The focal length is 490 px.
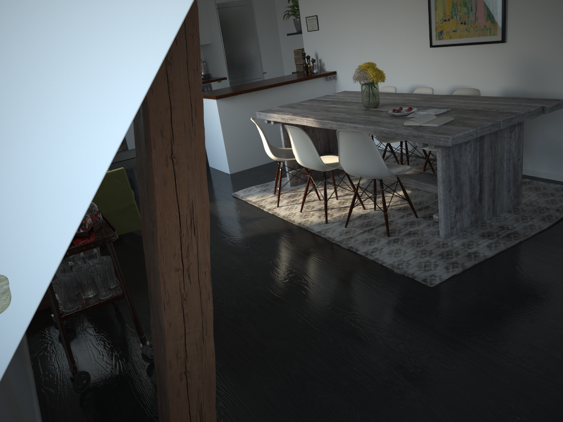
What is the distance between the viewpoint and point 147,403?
87.0 inches

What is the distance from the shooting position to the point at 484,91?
4.41 meters

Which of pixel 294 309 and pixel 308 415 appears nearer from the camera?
pixel 308 415

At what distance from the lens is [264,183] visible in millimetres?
5203

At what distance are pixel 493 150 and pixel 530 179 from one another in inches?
40.8

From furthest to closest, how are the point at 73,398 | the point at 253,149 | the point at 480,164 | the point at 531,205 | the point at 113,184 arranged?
the point at 253,149, the point at 113,184, the point at 531,205, the point at 480,164, the point at 73,398

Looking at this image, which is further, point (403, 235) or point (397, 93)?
point (397, 93)

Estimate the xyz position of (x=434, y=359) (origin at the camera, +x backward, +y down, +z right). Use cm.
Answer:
(-222, 67, 70)

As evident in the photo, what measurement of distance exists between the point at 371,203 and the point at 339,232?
2.05ft

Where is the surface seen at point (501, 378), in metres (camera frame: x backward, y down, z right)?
(-2.04, 0.70, 0.92)

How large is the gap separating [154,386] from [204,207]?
1.34 m

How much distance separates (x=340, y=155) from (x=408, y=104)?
87 centimetres

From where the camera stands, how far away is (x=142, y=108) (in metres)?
1.24

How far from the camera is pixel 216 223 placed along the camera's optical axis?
427 cm

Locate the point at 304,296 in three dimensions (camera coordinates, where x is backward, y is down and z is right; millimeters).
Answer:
(-2888, 510, 138)

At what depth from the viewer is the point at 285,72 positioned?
27.4 ft

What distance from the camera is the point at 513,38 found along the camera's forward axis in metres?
4.03

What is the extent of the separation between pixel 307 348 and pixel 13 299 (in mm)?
1934

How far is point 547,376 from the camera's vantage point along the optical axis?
6.62 feet

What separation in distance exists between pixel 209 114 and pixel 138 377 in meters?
3.87

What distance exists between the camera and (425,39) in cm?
480

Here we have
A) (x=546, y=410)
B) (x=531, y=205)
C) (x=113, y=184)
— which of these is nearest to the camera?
(x=546, y=410)

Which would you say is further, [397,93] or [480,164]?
[397,93]
